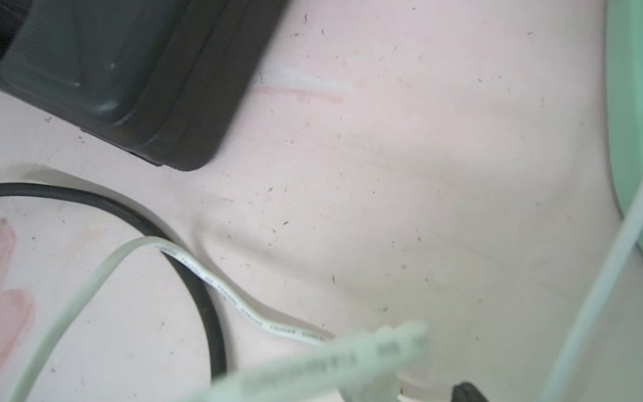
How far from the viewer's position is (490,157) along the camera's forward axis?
15.4cm

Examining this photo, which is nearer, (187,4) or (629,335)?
(629,335)

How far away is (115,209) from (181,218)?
0.04 m

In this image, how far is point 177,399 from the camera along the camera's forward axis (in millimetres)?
171

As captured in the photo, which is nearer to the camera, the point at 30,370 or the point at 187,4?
the point at 187,4

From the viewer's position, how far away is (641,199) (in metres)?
0.12

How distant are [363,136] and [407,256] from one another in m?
0.06

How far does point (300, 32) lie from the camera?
0.20 meters

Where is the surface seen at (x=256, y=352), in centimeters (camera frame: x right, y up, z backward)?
(-3.1, -6.8, -16.3)

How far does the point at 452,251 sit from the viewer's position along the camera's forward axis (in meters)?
0.15

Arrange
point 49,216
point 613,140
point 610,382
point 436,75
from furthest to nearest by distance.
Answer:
point 49,216 > point 436,75 > point 613,140 > point 610,382

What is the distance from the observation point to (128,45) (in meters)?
0.14

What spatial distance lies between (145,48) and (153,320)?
0.409 feet

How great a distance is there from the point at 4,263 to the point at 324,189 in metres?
0.20

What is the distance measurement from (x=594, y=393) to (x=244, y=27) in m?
0.21

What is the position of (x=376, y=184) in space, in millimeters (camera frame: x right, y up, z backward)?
(28, 7, -166)

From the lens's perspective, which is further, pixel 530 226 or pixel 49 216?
pixel 49 216

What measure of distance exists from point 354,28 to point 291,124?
6.3 cm

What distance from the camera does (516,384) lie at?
126 mm

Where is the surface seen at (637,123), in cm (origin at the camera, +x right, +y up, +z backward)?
(12.4, 2.8, -12.5)

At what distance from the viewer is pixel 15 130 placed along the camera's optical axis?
24.3cm

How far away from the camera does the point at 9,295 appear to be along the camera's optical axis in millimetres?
208

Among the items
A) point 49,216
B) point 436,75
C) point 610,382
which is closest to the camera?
point 610,382
